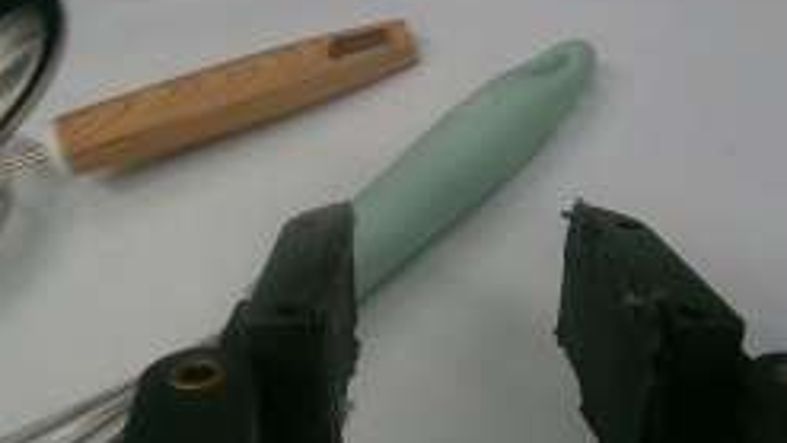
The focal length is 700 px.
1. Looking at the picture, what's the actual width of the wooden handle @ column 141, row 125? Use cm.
2.0
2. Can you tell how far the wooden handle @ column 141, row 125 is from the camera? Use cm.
21.7
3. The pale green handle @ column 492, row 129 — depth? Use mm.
194
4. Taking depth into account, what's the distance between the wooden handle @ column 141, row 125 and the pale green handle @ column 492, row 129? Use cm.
10.9
